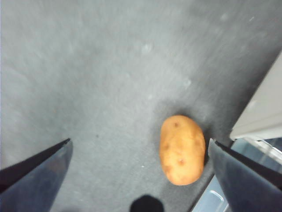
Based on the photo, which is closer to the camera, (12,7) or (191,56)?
(191,56)

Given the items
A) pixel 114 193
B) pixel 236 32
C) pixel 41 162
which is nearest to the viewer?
pixel 41 162

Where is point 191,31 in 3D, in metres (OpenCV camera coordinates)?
(0.083, -0.129, 0.350)

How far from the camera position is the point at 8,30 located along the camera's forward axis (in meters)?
0.378

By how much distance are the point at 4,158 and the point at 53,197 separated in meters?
0.283

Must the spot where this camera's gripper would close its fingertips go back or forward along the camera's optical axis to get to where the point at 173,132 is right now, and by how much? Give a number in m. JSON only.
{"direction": "forward", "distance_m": 0.133}

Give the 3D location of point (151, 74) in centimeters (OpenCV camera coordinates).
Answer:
(1.2, -5.2, 33.7)

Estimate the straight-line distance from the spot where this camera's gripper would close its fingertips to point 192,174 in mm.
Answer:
145

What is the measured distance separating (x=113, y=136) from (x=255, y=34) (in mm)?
293

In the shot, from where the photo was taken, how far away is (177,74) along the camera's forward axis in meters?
0.333

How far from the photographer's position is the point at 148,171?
0.990 ft

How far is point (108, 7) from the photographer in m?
0.375

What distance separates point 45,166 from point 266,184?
0.098 m

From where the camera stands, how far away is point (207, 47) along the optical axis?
34.0 centimetres

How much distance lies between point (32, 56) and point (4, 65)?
5.3 cm

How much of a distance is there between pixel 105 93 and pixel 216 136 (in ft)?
0.627

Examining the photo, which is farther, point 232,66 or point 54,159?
point 232,66

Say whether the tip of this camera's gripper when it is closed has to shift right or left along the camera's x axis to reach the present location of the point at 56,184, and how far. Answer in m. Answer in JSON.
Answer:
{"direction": "left", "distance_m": 0.046}

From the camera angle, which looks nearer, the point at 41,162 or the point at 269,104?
the point at 41,162

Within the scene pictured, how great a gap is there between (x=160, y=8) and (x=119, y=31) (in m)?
0.087

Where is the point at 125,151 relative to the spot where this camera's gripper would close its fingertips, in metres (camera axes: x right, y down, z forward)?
(-0.031, 0.046, 0.177)

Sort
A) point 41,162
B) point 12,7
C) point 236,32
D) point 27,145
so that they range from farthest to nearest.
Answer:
point 12,7 → point 236,32 → point 27,145 → point 41,162

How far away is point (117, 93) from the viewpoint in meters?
0.333

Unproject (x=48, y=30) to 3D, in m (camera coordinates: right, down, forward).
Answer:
(-0.178, -0.139, 0.372)

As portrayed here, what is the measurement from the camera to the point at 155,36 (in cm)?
35.3

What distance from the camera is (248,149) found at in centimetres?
29.6

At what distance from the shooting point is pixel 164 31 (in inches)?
13.94
